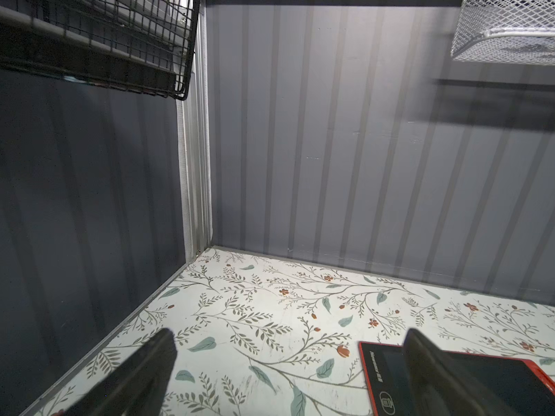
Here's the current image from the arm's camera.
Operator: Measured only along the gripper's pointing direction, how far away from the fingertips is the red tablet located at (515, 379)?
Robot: approximately 9.6 centimeters
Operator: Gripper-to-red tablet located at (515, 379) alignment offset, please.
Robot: right by 26.8 centimeters; down by 20.5 centimeters
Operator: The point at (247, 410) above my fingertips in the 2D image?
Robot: no
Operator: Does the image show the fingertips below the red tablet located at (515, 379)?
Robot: no
